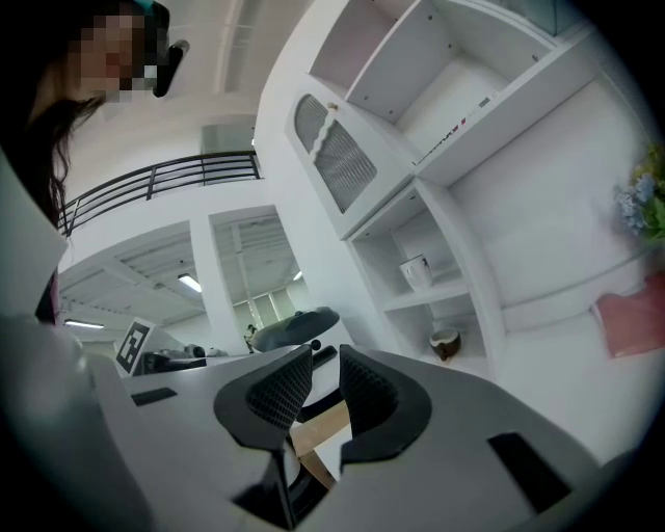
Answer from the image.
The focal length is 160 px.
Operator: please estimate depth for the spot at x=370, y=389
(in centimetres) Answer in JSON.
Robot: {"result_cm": 6.8}
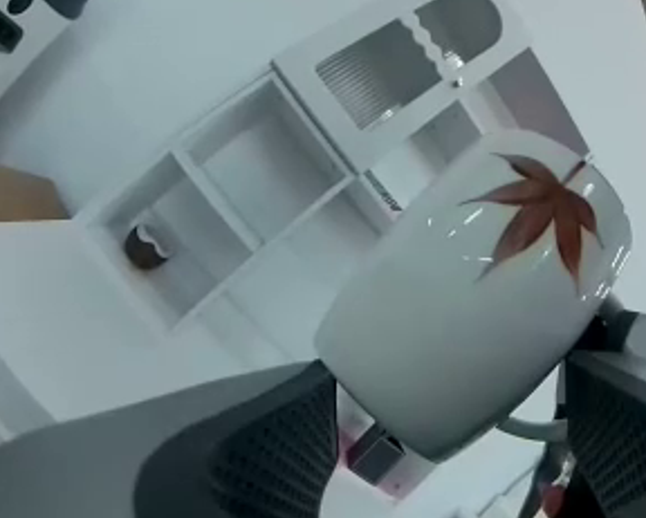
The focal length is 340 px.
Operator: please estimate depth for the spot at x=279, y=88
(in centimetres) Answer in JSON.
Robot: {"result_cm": 67.5}
